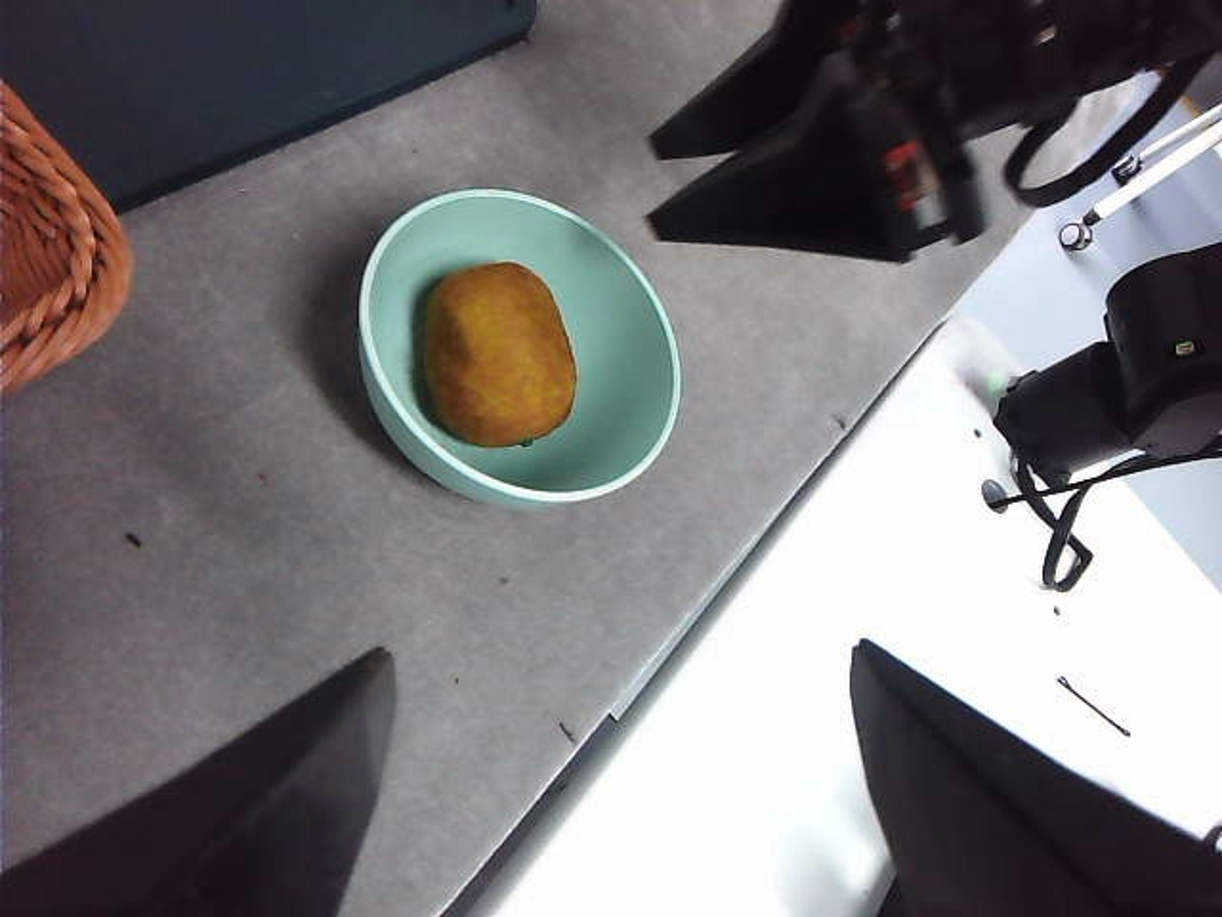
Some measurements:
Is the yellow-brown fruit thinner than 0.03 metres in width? no
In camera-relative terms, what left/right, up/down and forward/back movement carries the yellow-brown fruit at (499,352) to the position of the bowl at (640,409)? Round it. right by 0.05 metres / down by 0.02 metres / forward by 0.03 metres
